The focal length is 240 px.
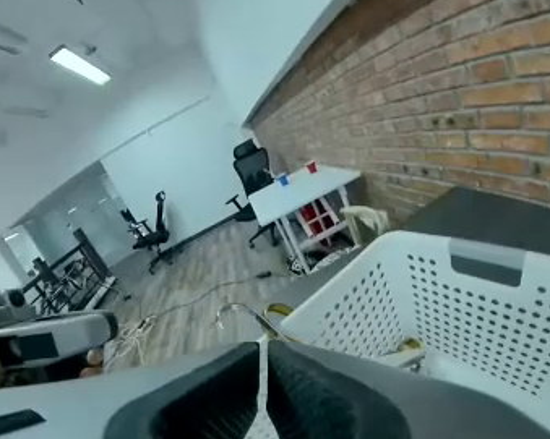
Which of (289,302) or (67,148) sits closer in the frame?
(289,302)

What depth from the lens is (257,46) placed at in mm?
1354

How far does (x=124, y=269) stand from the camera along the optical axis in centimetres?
437.5

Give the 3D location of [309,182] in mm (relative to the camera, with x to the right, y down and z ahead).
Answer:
(221, -242, 1576)

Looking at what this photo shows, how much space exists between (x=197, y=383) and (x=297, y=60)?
1567mm

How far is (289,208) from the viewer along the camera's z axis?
4.248ft

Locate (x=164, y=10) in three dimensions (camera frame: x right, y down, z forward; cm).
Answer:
(-133.5, -260.1, 232.6)

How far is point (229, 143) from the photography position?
13.165ft

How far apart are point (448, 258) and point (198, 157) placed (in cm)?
416.6

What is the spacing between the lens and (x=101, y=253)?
425.1 cm

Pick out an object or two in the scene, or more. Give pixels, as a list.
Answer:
- basket [513,295]

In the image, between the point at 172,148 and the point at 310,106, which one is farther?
the point at 172,148

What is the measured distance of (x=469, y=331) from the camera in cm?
25.0

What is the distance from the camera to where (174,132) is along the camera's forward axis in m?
3.79

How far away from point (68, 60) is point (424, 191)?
3330mm

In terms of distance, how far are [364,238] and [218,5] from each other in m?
1.98

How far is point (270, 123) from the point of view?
264.7cm
